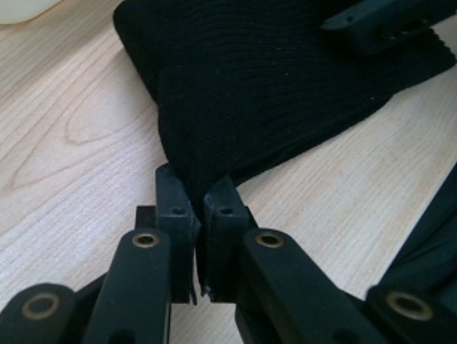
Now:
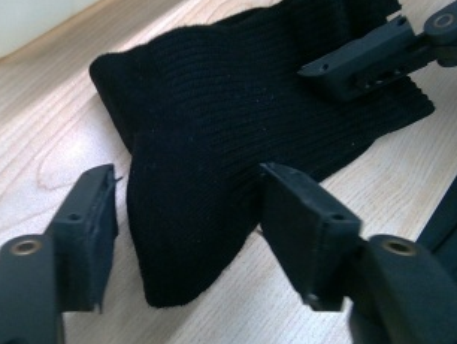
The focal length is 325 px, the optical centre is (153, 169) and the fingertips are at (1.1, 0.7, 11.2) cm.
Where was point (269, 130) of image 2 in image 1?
[291, 76]
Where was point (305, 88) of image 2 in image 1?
[326, 44]
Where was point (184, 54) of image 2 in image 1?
out of view
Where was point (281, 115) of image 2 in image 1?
[302, 67]
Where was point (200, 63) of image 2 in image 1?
[225, 7]
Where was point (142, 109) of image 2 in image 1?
[167, 47]
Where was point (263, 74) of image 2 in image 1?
[285, 26]
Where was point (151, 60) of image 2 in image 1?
[176, 3]
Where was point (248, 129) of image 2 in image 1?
[272, 71]
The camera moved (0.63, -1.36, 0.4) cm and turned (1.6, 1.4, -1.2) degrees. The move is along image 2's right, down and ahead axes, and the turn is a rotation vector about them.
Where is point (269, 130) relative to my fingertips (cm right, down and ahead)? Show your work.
Match in image 1: (291, 76)
Lens distortion: small
Corrected for the turn = (291, 76) rotated by (-1.6, -1.4, 1.2) degrees = (283, 89)
Parallax in y = 89 − 130 = -41 px
Pixels from centre = 89 − 169 = -80 px
Depth = (focal length × move down − pixels from centre × move ahead) / parallax = (325 × (-1.36) − (-80) × 0.4) / (-41) = (-442 − (-32)) / (-41) = -410 / (-41) = 10.0 cm
Right of the camera = (x − centre x) × depth / focal length = (269 − 153) × 10.0 / 325 = 3.6 cm
Down from the camera = (y − centre y) × depth / focal length = (130 − 169) × 10.0 / 325 = -1.2 cm
Offset = (right, down, depth) − fingertips = (3.6, -1.2, 10.0) − (1.1, 0.7, 11.2) = (2.5, -1.9, -1.2) cm
If I closed now, would that point be between the fingertips? no
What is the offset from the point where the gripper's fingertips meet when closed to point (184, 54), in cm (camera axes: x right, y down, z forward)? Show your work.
Match in image 1: out of view, so can't triangulate
Depth by eye ≈ 10.3 cm
Right of the camera = (x − centre x) × depth / focal length = (184 − 153) × 10.3 / 325 = 1.0 cm
Down from the camera = (y − centre y) × depth / focal length = (54 − 169) × 10.3 / 325 = -3.6 cm
Offset = (right, down, depth) − fingertips = (1.0, -3.6, 10.3) − (1.1, 0.7, 11.2) = (-0.1, -4.3, -0.9) cm
If I closed now, would that point be between the fingertips? no
